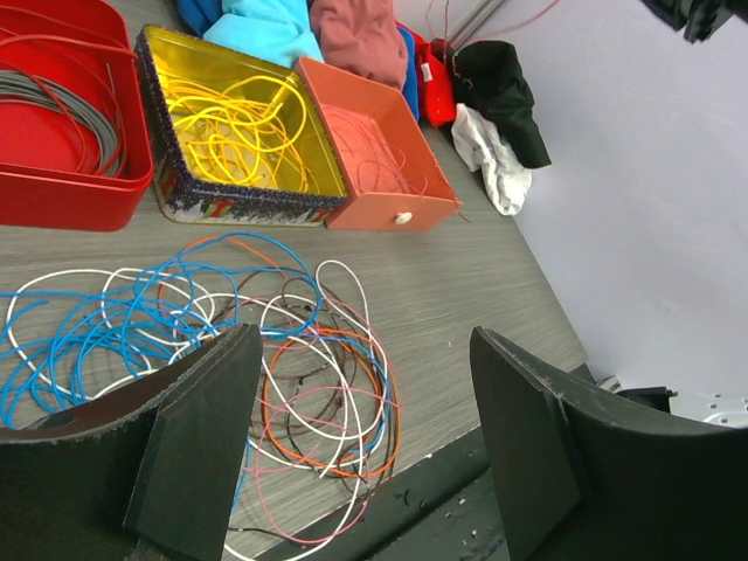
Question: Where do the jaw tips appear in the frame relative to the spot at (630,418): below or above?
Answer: above

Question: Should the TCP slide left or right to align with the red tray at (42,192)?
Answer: left

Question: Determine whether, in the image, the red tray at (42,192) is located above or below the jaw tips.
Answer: above

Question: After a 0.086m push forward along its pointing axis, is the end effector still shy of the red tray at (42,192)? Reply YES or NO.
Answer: YES

